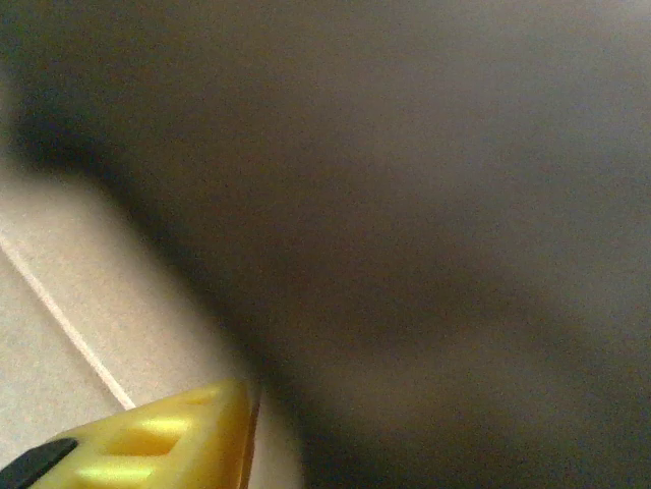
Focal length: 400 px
which one closer to camera, the spot at pixel (307, 92) or the spot at pixel (224, 362)? The spot at pixel (224, 362)
How far off is the spot at pixel (205, 361) from the spot at pixel (174, 202)? (in centimeters) ~7.9 cm
The spot at pixel (76, 78) from the spot at pixel (290, 106), distance? (in centimeters) ~11.8 cm
What's the camera depth reading for the spot at pixel (76, 78)? (in centimeters) ~21.5 cm
